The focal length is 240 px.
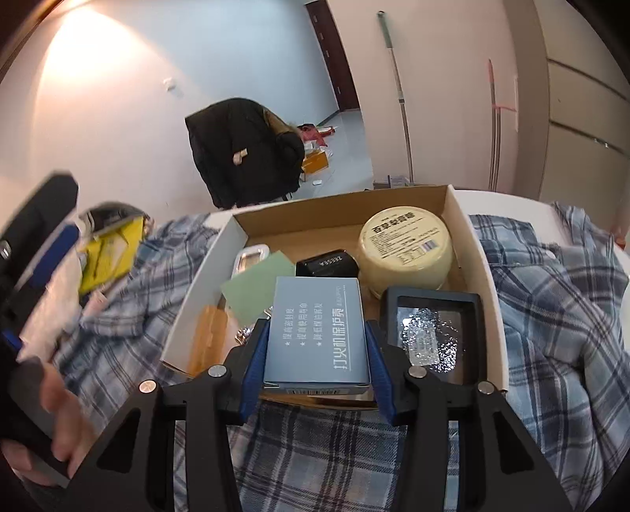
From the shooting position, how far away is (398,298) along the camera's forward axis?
13.6 centimetres

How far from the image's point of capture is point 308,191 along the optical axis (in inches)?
74.73

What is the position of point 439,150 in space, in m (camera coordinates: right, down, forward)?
(0.729, -0.650, 1.155)

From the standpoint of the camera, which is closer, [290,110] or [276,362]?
[276,362]

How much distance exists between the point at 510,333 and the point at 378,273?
11.5 centimetres

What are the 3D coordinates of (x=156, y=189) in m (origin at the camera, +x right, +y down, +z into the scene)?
(-1.127, -0.528, 1.421)

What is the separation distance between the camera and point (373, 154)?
140.1 centimetres

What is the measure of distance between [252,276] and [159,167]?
173.0 cm

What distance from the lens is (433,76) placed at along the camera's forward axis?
85.3 centimetres

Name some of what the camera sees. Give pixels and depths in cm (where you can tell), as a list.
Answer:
- white round table [512,199]: 22.5 cm
- pale grey-blue carton [317,331]: 11.0 cm
- blue plaid shirt [551,299]
- round cream tin [406,246]: 15.5 cm
- open cardboard box [478,252]: 14.1 cm

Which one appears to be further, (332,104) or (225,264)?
(332,104)

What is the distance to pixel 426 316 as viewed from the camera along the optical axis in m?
0.140

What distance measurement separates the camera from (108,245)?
0.414 metres

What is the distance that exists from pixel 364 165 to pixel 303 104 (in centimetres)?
158.6

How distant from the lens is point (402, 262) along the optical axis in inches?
5.85

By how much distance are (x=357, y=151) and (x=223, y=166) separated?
145.1 cm

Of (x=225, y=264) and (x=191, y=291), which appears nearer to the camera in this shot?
(x=191, y=291)

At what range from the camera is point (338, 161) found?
2138mm
